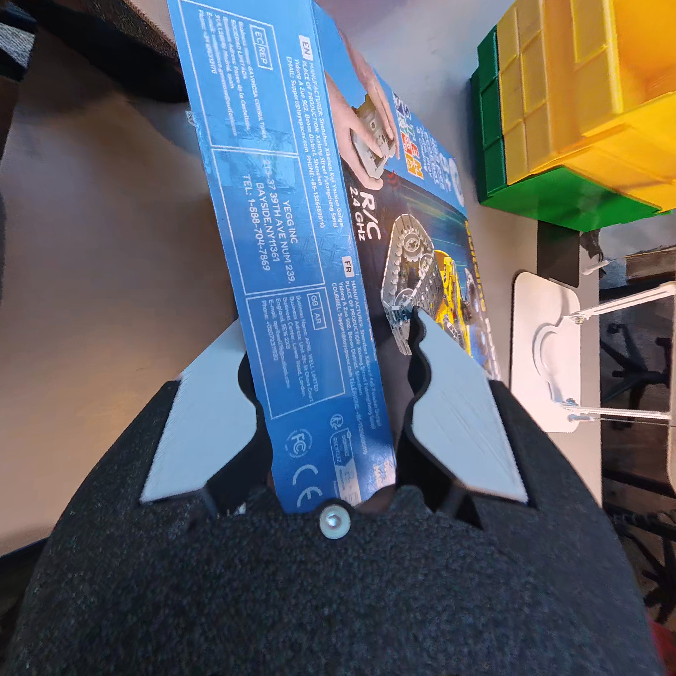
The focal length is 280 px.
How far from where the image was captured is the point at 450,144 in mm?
373

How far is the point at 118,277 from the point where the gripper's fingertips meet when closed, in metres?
0.18

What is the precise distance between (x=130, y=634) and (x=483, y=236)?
0.45 meters

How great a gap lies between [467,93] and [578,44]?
0.527ft

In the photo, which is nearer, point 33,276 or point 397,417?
point 397,417

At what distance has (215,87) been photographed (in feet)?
0.30

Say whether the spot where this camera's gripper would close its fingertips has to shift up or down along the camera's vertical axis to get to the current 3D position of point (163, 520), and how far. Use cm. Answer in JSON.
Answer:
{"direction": "down", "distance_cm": 5.0}

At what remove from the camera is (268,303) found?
0.10 meters

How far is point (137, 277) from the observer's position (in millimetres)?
216

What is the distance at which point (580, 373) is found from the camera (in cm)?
45.7

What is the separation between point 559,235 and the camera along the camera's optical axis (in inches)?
18.38

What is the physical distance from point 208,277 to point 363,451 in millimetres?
195

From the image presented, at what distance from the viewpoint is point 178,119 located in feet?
0.78

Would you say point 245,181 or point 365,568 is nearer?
point 365,568

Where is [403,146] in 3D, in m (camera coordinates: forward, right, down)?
(0.183, 0.042, -0.123)

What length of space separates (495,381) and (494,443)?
0.082 feet

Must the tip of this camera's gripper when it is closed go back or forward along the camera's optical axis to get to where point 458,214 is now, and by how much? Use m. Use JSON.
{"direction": "forward", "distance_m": 0.091}

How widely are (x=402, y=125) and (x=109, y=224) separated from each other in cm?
22.1

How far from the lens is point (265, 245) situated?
0.10m

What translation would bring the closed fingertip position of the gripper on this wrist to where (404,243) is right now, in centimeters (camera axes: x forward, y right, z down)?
(1.2, 3.9, -4.0)

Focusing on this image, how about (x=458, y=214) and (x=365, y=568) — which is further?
(x=458, y=214)

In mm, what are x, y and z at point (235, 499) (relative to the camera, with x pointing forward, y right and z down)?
(68, -24, 39)

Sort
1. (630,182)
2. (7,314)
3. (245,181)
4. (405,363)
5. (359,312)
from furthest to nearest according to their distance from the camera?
(630,182) > (7,314) > (405,363) > (359,312) > (245,181)

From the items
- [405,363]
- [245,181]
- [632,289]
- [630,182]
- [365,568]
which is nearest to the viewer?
[365,568]

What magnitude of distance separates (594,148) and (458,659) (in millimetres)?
393

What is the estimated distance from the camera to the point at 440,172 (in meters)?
0.23

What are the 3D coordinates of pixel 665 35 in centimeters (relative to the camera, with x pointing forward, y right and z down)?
(35.8, 41.3, -38.1)
